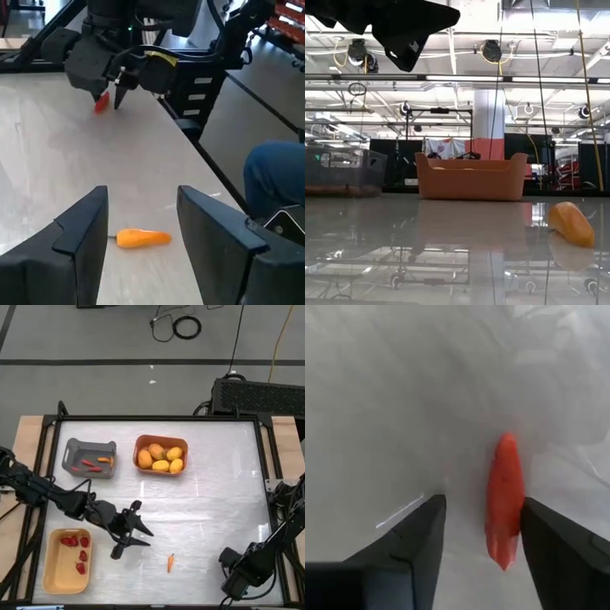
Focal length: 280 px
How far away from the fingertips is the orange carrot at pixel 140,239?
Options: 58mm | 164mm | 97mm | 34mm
164mm
